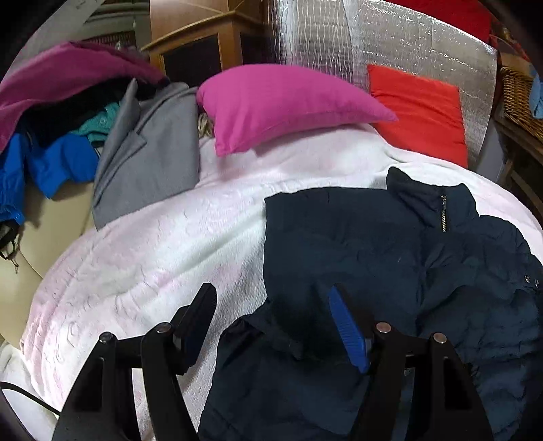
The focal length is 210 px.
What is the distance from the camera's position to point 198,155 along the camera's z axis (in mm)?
424

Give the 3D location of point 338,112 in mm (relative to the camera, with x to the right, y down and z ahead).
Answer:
(128, -228, 333)

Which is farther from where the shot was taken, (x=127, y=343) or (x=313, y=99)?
(x=313, y=99)

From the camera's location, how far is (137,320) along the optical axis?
18.2cm

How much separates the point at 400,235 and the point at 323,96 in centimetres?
27.3

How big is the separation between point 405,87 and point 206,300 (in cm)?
86.3

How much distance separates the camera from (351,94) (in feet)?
1.078

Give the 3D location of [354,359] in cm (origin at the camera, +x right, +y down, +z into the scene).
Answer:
(3.4, 5.3, 7.0)

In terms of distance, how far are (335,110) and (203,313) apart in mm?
388

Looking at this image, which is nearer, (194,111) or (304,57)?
(194,111)

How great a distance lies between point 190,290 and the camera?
0.686ft

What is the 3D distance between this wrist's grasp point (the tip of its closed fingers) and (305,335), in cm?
6.1

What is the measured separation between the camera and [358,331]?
71 millimetres

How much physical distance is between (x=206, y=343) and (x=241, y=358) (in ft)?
0.131

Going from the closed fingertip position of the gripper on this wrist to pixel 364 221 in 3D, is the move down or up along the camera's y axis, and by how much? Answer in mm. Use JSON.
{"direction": "up", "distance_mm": 49}

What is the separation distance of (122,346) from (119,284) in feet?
0.734

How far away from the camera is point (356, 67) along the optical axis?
57.5cm

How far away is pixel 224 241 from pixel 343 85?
389 mm

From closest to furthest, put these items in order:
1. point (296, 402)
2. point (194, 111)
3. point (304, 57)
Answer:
point (296, 402), point (194, 111), point (304, 57)

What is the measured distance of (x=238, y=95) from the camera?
297 mm

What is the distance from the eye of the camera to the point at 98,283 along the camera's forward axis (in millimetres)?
230

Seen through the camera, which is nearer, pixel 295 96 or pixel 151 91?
pixel 295 96

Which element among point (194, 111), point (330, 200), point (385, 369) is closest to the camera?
point (385, 369)

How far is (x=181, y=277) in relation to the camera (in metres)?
0.223

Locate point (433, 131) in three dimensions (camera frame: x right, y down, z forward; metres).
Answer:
(0.538, -0.336, 0.471)

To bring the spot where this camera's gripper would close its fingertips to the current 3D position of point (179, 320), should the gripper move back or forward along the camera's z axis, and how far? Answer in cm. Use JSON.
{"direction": "back", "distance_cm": 5.2}

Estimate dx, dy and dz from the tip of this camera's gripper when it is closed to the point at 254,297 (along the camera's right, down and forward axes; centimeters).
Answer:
(-1.6, 3.0, 6.8)
